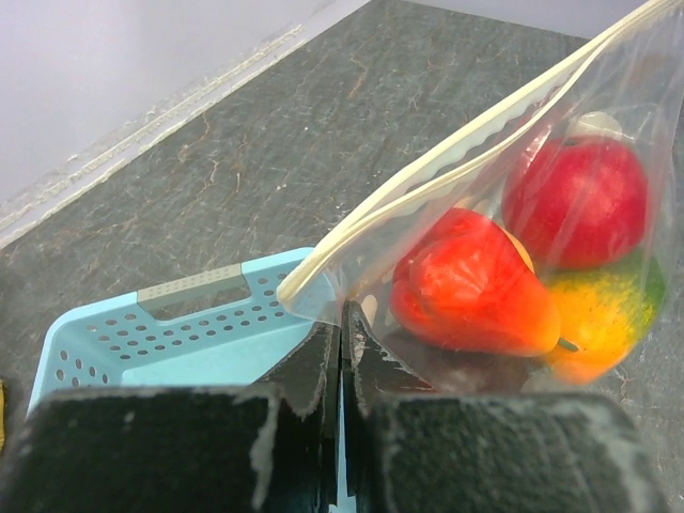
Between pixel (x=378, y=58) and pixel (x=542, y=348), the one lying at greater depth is pixel (x=378, y=58).
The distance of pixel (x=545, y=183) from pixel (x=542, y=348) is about 9.2 cm.
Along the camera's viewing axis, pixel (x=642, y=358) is 31.6 cm out.
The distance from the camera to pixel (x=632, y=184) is 22.4 cm.
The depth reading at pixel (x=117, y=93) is 52.7 cm.
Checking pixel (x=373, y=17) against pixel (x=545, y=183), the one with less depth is pixel (x=545, y=183).
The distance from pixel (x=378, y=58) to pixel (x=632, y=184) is 49.2 cm.
